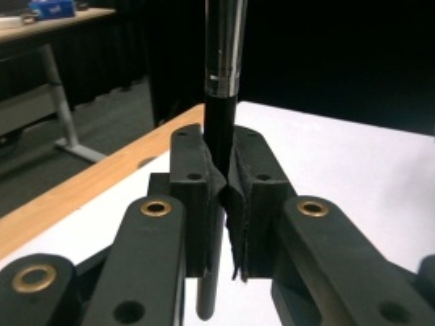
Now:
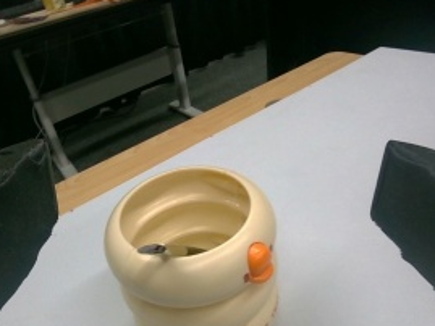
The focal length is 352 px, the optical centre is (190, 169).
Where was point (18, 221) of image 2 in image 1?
on the gripper
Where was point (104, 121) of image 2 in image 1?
out of view
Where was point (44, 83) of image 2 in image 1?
out of view
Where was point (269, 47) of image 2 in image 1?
[151, 88]
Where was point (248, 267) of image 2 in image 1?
out of view
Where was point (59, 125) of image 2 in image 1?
out of view
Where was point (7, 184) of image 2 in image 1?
on the gripper
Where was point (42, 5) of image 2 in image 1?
out of view
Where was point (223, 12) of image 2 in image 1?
[108, 48]
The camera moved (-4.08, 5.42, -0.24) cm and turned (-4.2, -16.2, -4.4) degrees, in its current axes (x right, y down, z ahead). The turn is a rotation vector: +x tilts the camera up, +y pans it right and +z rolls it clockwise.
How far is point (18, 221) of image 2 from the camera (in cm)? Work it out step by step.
Same point in image 1: it moves with the camera, so can't triangulate
Estimated depth ≈ 7.7 cm
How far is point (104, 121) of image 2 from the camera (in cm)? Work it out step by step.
Same point in image 1: out of view, so can't triangulate
Estimated depth ≈ 220.8 cm
